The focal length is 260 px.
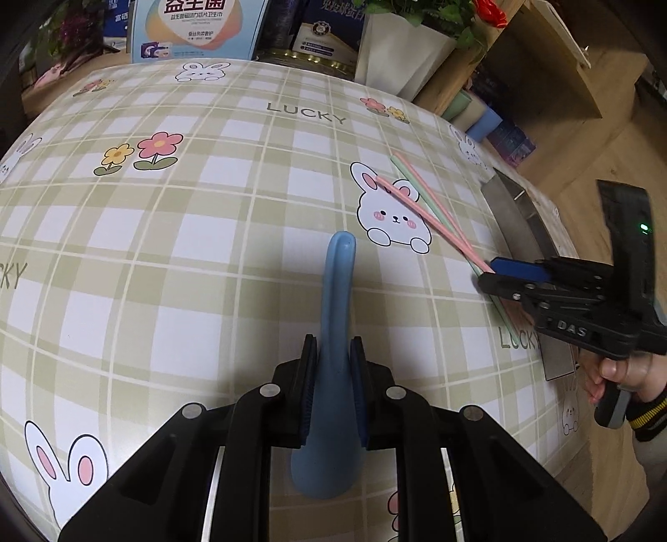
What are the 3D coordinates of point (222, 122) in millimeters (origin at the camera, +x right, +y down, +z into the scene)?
(-101, -144, 191)

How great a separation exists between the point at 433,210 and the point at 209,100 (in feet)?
0.856

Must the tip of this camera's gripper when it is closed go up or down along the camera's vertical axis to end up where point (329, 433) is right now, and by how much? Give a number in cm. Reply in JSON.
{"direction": "down", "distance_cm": 4.0}

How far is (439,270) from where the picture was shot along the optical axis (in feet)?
0.628

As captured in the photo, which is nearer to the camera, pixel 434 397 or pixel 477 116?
pixel 434 397

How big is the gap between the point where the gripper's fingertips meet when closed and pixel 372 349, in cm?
2.7

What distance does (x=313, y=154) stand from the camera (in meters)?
0.205

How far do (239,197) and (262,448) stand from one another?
0.489 feet

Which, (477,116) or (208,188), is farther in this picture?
(477,116)

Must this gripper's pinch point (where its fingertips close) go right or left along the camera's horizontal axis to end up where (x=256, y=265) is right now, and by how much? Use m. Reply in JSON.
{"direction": "left", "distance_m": 0.042}

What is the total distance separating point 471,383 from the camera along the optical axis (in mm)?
154

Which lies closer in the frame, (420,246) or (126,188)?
(126,188)

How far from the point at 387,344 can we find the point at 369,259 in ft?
0.189

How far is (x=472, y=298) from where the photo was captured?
193 millimetres

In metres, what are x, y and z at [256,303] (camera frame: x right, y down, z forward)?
(-0.040, 0.014, 0.131)

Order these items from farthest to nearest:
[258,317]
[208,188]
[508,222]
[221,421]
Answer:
1. [508,222]
2. [208,188]
3. [258,317]
4. [221,421]

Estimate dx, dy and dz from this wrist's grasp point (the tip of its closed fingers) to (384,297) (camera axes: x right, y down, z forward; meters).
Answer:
(0.034, -0.022, 0.031)

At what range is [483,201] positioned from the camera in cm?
29.2

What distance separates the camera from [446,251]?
20.7 centimetres

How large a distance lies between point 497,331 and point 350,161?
20.2 centimetres

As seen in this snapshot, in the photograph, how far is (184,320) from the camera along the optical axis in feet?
0.369

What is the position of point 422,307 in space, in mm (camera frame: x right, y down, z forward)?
(62, 21, 168)

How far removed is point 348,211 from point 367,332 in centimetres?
9.1

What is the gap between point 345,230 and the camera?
176 mm

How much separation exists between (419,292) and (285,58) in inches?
21.96

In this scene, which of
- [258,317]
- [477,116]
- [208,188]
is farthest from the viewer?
[477,116]

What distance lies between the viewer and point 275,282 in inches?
5.53
